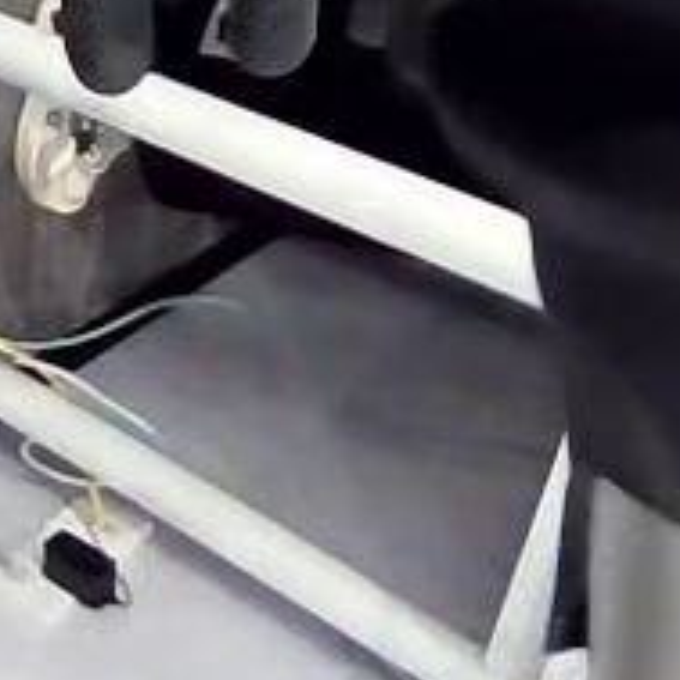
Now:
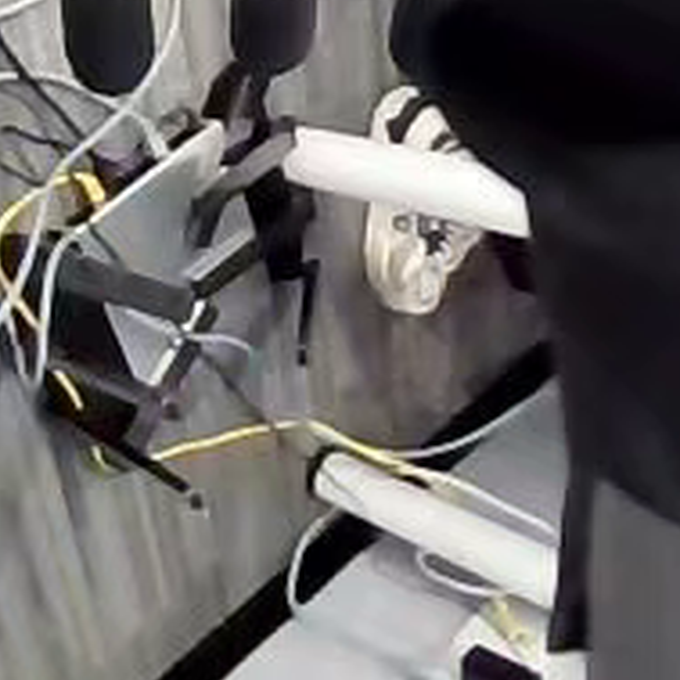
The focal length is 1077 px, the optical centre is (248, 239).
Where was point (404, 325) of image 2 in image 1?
[49, 223]
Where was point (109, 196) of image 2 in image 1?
out of view
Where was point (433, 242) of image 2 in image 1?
[83, 143]
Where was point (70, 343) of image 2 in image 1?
out of view
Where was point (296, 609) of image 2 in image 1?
out of view
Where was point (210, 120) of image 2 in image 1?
out of view
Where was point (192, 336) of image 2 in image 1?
out of view
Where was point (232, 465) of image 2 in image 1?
out of view
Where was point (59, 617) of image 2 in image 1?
out of view
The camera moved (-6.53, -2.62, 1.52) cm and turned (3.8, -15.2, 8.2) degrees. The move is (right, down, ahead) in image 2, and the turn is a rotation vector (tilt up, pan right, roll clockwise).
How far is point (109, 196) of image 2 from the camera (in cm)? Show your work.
In image 1: out of view, so can't triangulate
Depth: about 82.3 cm
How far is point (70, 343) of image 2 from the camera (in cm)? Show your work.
In image 1: out of view, so can't triangulate
Depth: about 76.4 cm
